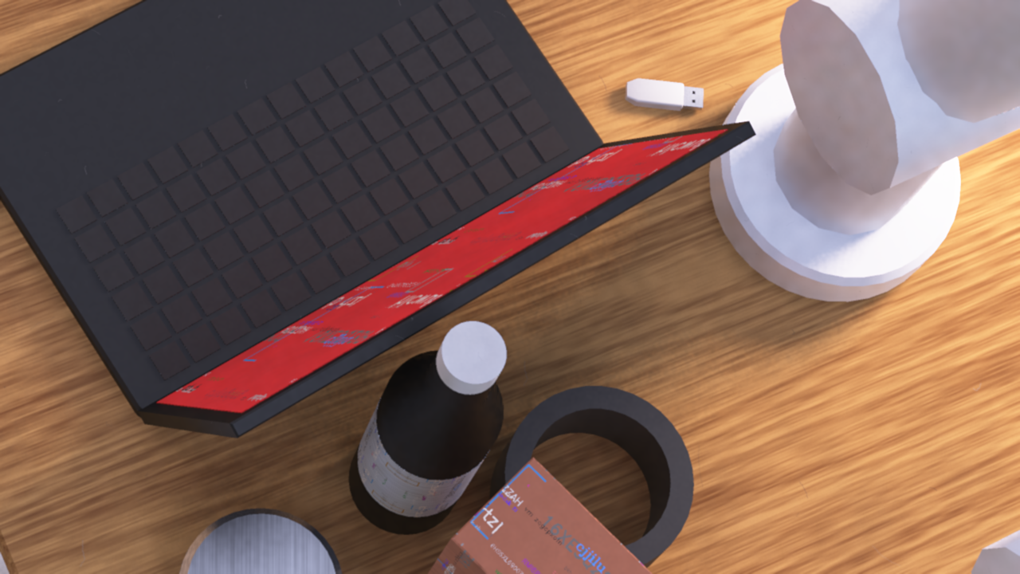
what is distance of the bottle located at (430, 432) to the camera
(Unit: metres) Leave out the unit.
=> 1.32
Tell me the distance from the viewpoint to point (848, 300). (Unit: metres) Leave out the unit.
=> 1.55
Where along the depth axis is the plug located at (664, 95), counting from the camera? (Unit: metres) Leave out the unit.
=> 1.56
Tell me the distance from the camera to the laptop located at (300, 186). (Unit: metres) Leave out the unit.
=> 1.50
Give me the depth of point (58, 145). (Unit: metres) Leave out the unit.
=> 1.49
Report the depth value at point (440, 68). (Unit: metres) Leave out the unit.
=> 1.54
